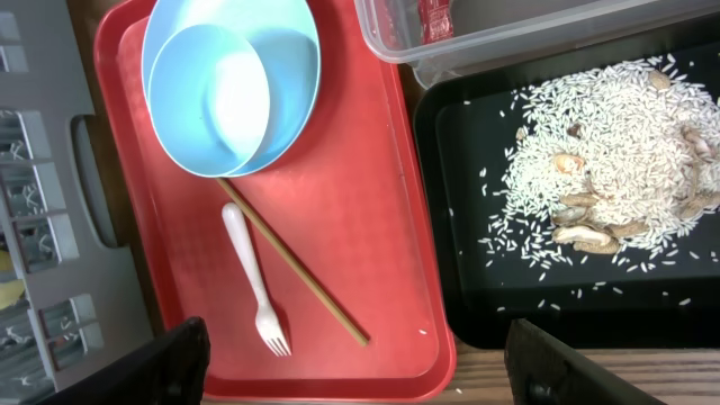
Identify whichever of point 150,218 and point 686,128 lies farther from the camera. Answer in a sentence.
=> I'd go with point 150,218.
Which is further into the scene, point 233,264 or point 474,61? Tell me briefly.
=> Farther: point 233,264
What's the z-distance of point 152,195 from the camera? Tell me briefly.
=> Roughly 38.9 cm from the viewpoint.
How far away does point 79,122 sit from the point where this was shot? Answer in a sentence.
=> The camera is 39.1 cm from point 79,122.
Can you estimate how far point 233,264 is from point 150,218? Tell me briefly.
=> Around 10.9 cm, point to point.
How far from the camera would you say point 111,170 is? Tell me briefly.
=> Roughly 40.5 cm.
